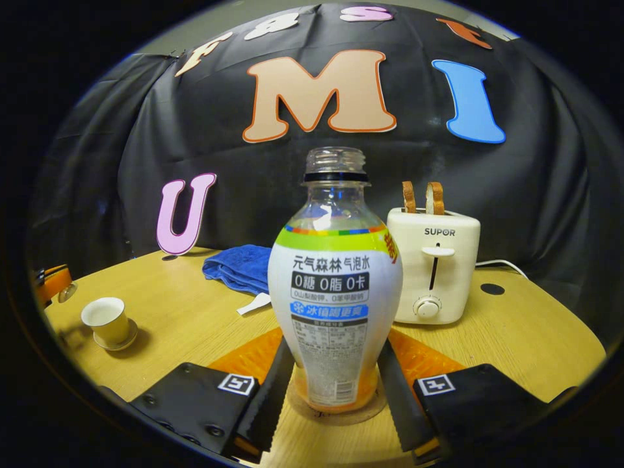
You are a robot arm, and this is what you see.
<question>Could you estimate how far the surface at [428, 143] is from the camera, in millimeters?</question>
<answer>about 390 mm</answer>
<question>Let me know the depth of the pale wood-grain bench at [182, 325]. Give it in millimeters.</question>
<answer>about 264 mm</answer>
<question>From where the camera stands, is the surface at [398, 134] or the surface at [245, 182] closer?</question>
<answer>the surface at [398, 134]</answer>
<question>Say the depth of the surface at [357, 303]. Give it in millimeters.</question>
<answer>about 73 mm</answer>
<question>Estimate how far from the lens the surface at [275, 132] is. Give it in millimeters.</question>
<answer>about 471 mm</answer>
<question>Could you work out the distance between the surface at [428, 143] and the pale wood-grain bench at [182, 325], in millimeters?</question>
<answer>about 639 mm</answer>
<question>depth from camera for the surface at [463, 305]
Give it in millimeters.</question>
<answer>about 224 mm</answer>
